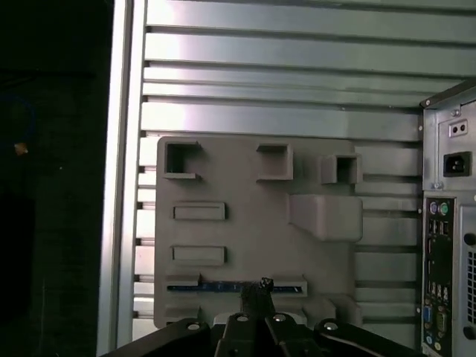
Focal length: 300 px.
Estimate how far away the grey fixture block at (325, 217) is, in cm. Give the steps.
True span ≈ 2.8 cm
Edge pixels: (325, 195), (325, 241)
Span in pixels = 241 − 195 = 46 px
Distance = focal length × true span / span in pixels = 300 × 2.8 / 46 = 18.3 cm
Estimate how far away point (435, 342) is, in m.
0.29
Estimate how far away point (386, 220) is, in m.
0.33
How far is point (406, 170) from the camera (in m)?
0.33
